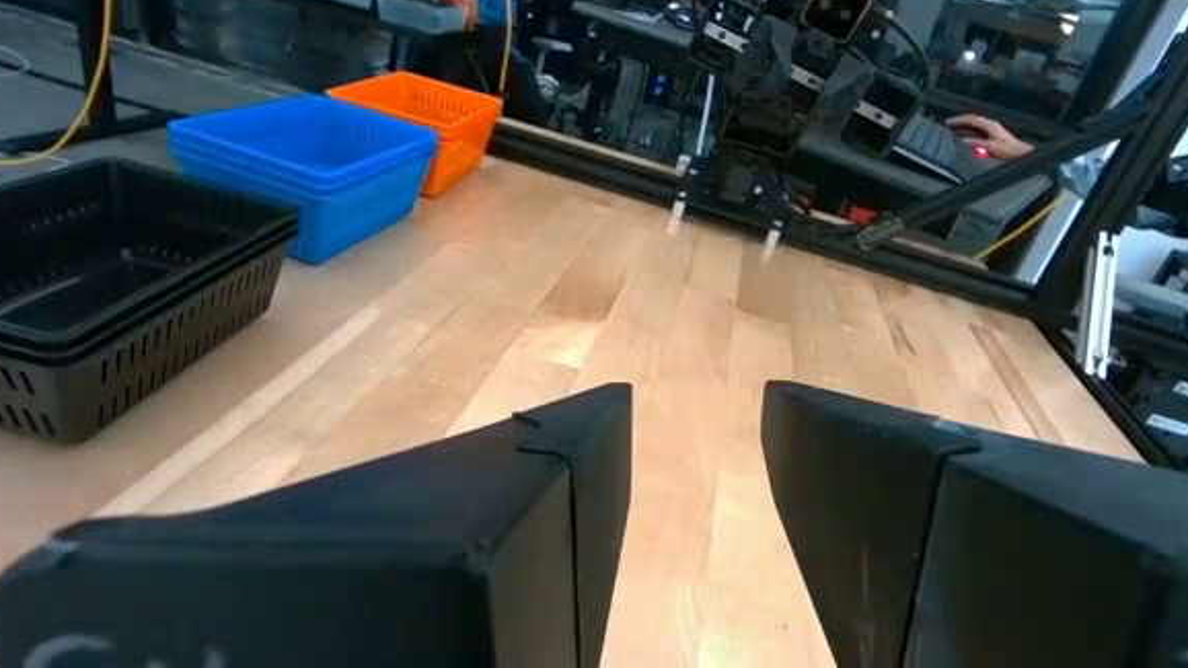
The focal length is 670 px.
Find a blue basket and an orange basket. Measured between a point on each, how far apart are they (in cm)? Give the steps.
Blue basket: at (231, 153), depth ≈ 42.7 cm
Orange basket: at (405, 101), depth ≈ 71.1 cm
Offset across the image ≈ 11.9 cm
Depth offset = 71.1 - 42.7 = 28.4 cm
Distance = sqrt(offset across the image^2 + depth offset^2) = sqrt(11.9^2 + 28.4^2) = 30.8 cm
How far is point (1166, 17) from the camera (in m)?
2.27
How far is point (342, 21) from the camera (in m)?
1.91
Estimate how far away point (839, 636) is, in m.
0.08
